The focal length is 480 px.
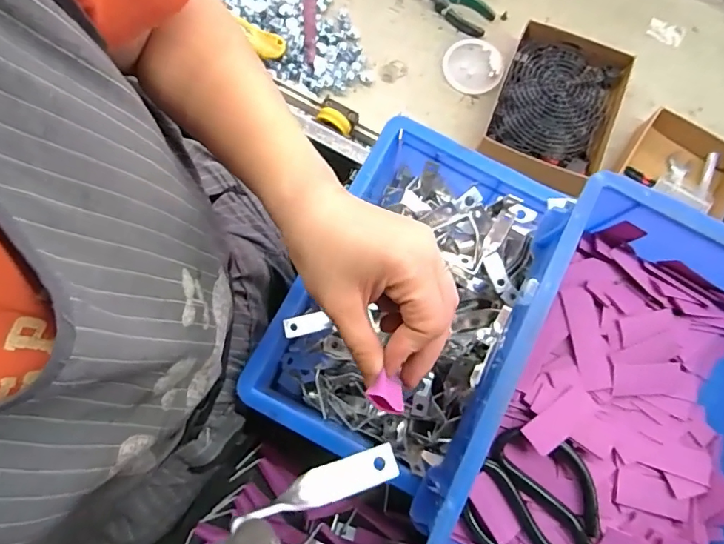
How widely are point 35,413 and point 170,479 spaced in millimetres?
227

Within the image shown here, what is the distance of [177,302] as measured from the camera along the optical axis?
26.8cm

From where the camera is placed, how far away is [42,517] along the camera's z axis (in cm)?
22.4

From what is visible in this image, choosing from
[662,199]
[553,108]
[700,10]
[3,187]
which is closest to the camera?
[3,187]

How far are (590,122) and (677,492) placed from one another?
1.644 feet

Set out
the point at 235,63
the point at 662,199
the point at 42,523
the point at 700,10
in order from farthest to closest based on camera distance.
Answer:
the point at 700,10 > the point at 662,199 > the point at 235,63 > the point at 42,523

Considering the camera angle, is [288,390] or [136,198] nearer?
[136,198]

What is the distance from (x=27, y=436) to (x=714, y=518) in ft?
1.396

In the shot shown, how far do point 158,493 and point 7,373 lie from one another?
0.269 metres

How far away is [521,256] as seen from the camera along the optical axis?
1.441ft

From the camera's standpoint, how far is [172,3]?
27.0cm

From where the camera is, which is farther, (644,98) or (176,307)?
(644,98)

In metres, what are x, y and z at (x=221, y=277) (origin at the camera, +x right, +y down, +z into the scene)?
(-0.095, 0.004, 0.325)

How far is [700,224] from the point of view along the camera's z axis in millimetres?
338

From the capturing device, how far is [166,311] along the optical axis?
0.846 feet

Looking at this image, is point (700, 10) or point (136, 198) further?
point (700, 10)

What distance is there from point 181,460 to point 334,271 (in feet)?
0.836

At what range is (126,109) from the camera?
23.3 cm

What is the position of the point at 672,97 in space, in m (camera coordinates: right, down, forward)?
(0.477, -0.268, 0.738)

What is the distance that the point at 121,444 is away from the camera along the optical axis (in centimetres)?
26.1

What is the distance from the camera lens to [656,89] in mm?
743

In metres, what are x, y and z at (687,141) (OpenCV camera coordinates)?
(0.465, -0.187, 0.688)

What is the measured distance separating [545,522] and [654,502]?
7.9 centimetres
